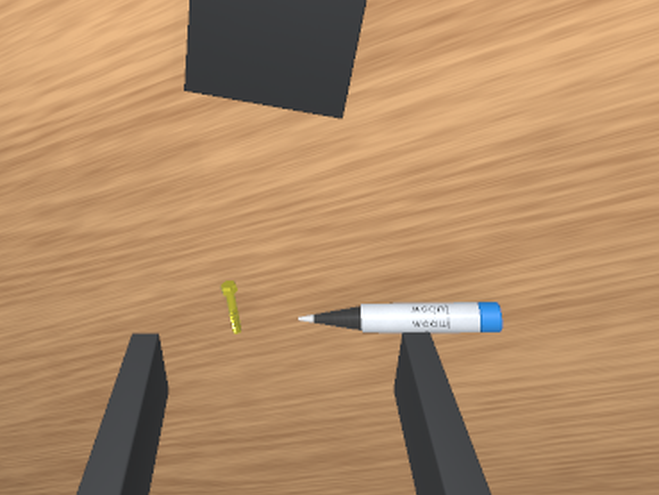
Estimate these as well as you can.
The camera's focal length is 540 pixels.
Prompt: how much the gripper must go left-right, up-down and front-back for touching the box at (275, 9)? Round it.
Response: 0 centimeters to the left, 5 centimeters up, 15 centimeters forward

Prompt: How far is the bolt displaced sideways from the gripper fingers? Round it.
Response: 3 centimeters to the left

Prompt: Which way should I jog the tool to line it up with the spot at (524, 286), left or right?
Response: right

